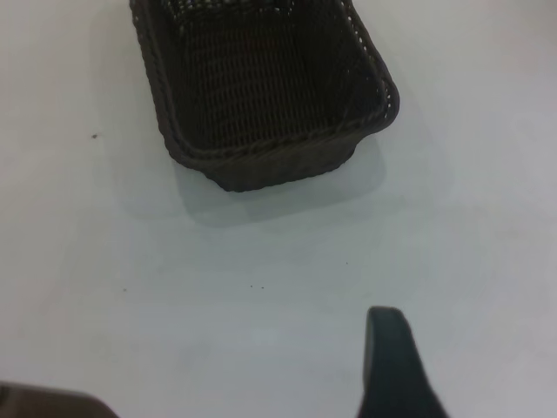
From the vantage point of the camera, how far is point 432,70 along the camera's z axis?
58.8 centimetres

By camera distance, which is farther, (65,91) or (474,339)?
(65,91)

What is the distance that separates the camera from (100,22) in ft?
2.002

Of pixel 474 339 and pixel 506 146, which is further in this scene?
pixel 506 146

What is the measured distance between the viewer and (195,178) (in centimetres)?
51.0

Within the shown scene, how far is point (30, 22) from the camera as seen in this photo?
607 mm

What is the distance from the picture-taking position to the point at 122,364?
422 millimetres

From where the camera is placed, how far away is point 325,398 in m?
0.413

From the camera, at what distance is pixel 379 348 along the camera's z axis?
0.104 m

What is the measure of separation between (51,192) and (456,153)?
394mm

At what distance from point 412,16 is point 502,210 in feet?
0.876

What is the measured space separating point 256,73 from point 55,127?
0.213 m

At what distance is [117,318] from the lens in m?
0.441

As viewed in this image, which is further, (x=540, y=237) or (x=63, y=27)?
(x=63, y=27)

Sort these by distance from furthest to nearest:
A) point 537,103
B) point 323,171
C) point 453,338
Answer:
point 537,103, point 323,171, point 453,338

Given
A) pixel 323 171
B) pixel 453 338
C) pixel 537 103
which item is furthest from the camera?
pixel 537 103

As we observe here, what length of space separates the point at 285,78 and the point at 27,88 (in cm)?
27.1

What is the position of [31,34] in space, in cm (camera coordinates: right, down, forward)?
(-27.1, -20.1, 59.8)

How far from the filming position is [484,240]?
0.485m

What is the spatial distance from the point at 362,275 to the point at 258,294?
0.093 meters

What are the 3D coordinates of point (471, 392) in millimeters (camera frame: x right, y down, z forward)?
(155, 140, 419)

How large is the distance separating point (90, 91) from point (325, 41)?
0.248 m

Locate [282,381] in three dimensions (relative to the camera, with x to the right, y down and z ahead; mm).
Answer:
(7, 133, 419)
